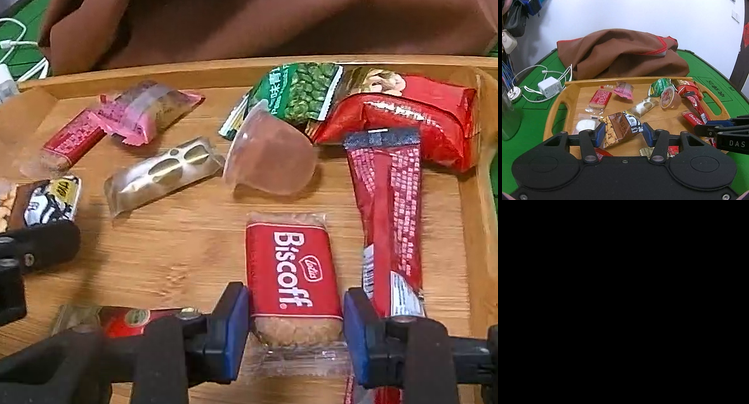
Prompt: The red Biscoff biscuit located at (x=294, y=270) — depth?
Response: Looks like 157mm.

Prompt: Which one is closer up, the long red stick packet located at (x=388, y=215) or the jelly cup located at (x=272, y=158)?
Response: The long red stick packet.

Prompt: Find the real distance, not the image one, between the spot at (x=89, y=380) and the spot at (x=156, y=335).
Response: About 18mm apart.

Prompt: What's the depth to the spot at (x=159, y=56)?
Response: I'd say 335mm.

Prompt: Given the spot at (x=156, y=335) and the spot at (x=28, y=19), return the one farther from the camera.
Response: The spot at (x=28, y=19) is the farther one.

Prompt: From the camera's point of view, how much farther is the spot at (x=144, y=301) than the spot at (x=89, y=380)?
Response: Something like 135mm.

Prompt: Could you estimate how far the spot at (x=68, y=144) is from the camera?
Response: Estimated at 303mm.

